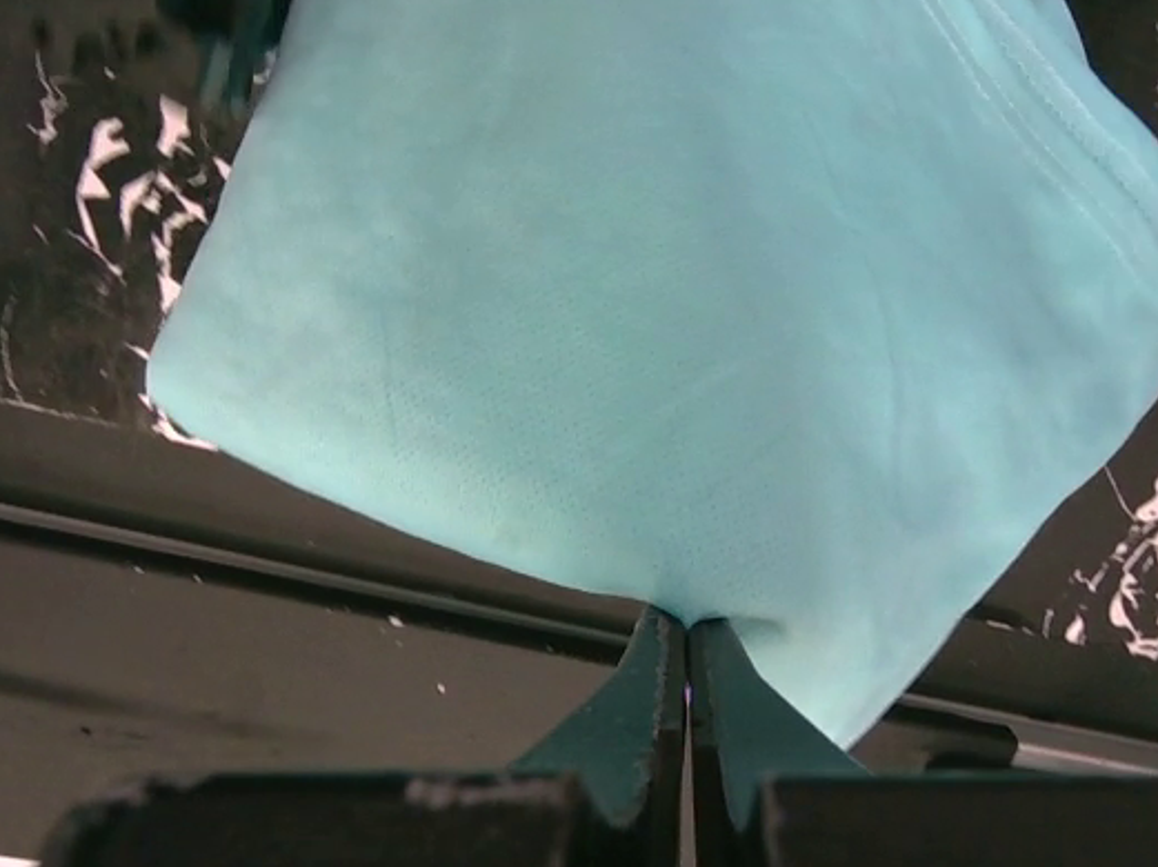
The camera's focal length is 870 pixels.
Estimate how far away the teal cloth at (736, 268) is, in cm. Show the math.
True size ≈ 19.5 cm
Opposite edges: (282, 54), (1116, 447)
Size in the image = √((1116 - 282)² + (447 - 54)²) = 922 px
Depth = focal length · true size / size in the image = 870 · 19.5 / 922 = 18.4 cm
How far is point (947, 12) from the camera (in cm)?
19.8
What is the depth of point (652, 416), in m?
0.16
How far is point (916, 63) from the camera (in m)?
0.20
